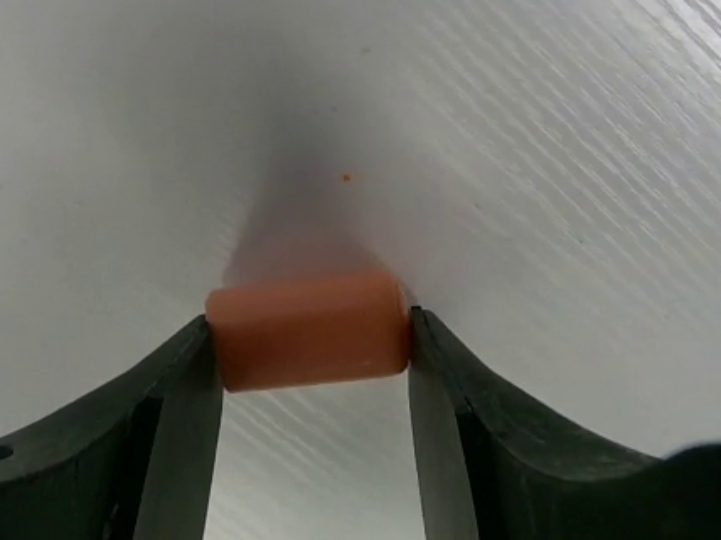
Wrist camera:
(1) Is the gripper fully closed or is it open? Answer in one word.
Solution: Open
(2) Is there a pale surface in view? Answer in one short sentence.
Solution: Yes, there is a pale surface in the background.
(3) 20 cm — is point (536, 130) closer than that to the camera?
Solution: Yes.
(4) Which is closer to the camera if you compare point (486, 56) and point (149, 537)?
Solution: Point (149, 537) is closer.
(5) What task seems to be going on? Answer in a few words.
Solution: Gripping a small orange block
